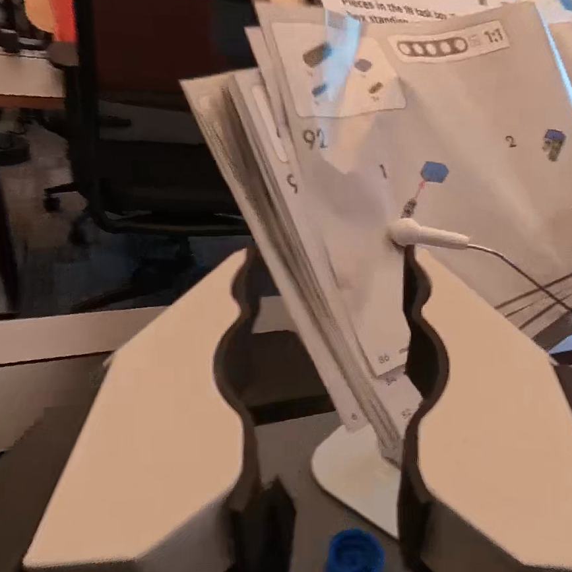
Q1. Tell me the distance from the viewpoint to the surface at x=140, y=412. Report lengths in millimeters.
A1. Approx. 85 mm

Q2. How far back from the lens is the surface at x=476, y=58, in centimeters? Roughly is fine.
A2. Approx. 23 cm

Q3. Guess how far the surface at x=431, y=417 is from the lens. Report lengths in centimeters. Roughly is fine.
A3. Approx. 8 cm

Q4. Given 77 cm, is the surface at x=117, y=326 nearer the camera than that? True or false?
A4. True

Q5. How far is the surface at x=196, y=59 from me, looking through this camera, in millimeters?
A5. Approx. 1185 mm

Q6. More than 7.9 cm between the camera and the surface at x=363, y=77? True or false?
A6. True

